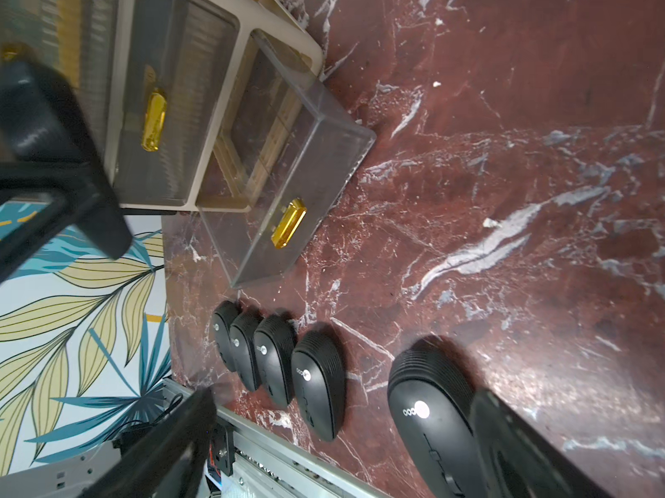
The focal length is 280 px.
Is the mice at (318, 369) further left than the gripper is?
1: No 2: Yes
2

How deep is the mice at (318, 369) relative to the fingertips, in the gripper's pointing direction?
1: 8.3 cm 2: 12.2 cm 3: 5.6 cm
2

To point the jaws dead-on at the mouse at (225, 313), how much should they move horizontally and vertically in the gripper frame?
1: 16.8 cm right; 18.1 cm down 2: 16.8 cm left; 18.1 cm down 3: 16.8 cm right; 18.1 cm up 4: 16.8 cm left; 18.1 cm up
2

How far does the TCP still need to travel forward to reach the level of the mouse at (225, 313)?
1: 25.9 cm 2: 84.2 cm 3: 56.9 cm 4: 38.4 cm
1

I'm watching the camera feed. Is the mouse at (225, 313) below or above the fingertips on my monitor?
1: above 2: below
1

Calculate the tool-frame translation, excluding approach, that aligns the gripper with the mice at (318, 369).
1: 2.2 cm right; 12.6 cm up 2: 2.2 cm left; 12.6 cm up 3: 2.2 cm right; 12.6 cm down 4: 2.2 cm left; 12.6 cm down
4

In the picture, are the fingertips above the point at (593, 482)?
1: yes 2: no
1

